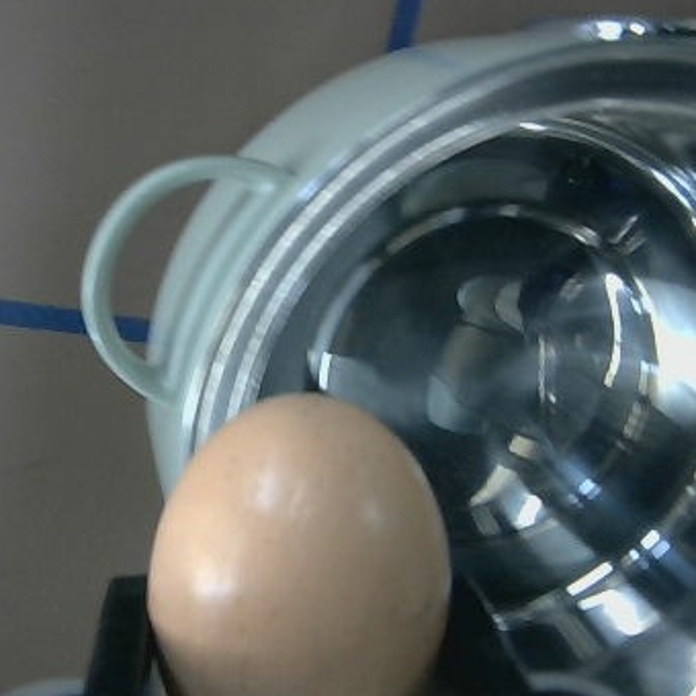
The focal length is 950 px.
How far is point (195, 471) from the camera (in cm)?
15.0
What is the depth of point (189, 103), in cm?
36.5
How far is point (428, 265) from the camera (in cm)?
34.6
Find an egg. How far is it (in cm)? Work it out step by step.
Pixel: (301, 553)
Edge pixels: (148, 586), (449, 586)
Apparent size = 449 - 148 = 301 px
Real size ~ 4.6 cm
Depth = focal length * real size / apparent size = 950 * 4.6 / 301 = 14.5 cm
